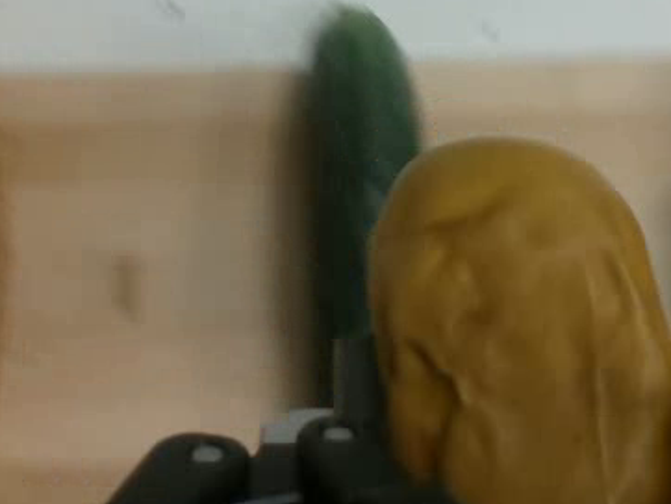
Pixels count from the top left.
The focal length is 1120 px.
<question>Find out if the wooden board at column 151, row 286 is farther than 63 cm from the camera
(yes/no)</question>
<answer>no</answer>
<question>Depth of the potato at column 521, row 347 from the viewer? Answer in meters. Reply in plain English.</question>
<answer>Seen from the camera, the potato at column 521, row 347 lies at a depth of 0.148 m.</answer>
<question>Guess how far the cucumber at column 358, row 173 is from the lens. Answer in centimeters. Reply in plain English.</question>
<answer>In camera coordinates, the cucumber at column 358, row 173 has a depth of 34.0 cm.</answer>
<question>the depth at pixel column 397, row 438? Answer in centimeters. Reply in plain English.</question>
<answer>Pixel column 397, row 438 sits 14.9 cm from the camera.</answer>
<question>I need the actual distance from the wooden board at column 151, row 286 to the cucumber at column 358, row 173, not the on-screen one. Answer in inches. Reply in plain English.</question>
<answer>Going straight from the wooden board at column 151, row 286 to the cucumber at column 358, row 173 covers 3.2 in.</answer>
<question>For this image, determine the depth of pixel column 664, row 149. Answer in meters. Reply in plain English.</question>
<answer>Measured from the camera, pixel column 664, row 149 is 0.375 m away.</answer>
